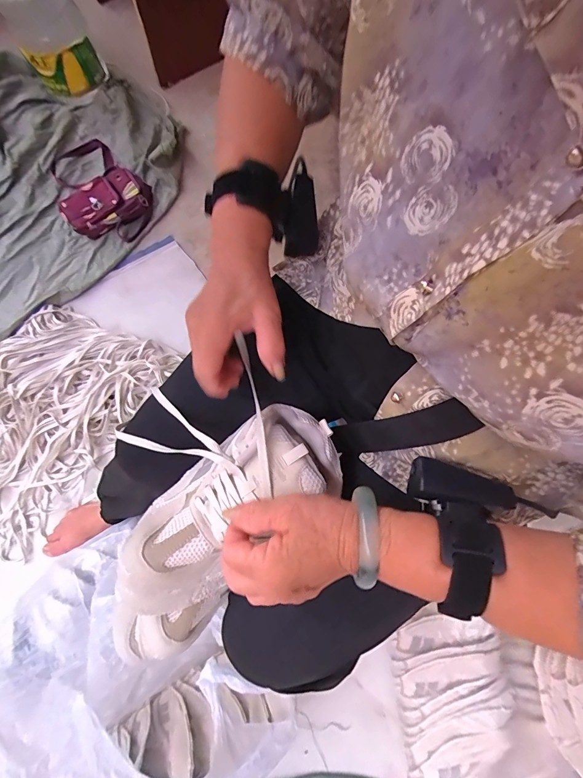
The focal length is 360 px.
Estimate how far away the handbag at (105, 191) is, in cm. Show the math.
Edge pixels: (54, 160), (137, 238)
True span ≈ 27.1 cm
Span in pixels = √((137 - 54)² + (238 - 160)²) = 114 px
Depth = focal length · true span / span in pixels = 360 · 27.1 / 114 = 85.6 cm
